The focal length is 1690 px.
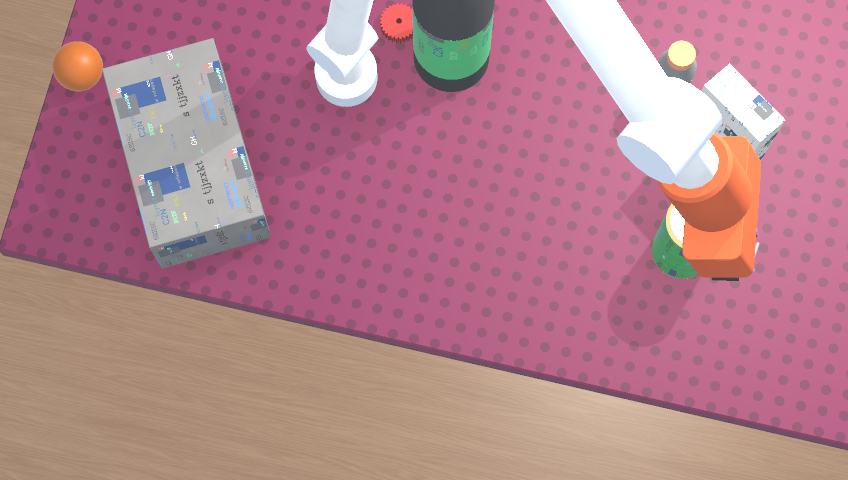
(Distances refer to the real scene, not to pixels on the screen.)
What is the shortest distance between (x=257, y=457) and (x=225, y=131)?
3.341 feet

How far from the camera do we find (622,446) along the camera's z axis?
2.743 m

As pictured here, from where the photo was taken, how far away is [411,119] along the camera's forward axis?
1938mm

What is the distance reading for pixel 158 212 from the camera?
181.4 centimetres

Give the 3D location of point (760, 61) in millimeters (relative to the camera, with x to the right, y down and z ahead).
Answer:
(390, -207, 1956)

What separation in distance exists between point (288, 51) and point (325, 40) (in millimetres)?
153

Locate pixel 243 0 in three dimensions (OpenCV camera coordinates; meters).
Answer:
(-0.212, -0.281, 1.978)

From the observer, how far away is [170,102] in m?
1.848

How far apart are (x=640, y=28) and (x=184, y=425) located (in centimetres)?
115.5

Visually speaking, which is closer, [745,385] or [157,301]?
[745,385]

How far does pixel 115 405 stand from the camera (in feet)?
9.065

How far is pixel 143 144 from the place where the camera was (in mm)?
1835

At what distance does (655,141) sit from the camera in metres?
1.226

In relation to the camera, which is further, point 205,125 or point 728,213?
point 205,125

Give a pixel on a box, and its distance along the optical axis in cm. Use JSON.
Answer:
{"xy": [185, 153], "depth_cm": 183.2}

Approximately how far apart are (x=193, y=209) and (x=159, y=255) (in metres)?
0.069

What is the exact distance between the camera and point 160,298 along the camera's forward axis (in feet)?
9.222

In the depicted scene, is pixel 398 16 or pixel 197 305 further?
pixel 197 305

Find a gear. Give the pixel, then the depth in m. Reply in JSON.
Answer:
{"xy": [393, 20], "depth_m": 1.956}
